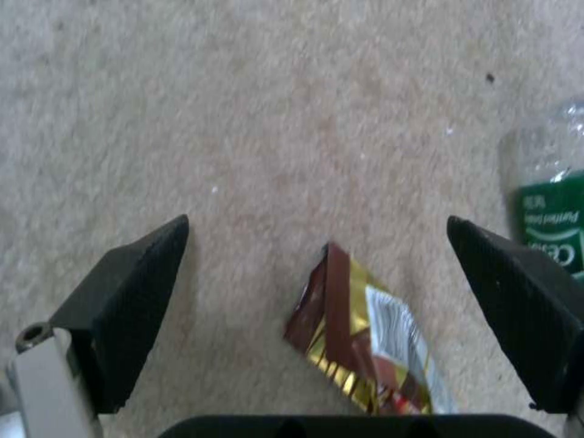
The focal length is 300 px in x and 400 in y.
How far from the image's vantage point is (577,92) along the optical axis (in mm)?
190

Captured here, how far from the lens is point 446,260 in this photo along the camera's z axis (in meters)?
0.158

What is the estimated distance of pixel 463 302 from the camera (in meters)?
0.158

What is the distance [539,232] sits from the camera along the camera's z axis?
166mm

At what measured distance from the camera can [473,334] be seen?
6.19 inches

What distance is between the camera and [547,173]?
6.55 inches

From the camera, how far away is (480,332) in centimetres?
15.9

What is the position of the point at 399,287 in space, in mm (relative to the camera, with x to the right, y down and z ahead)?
(55, 27, 150)

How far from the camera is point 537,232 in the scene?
6.58 inches

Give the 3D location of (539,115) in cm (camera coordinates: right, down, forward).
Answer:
(15.4, -4.8, 18.0)

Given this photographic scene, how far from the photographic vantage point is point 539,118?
178 mm
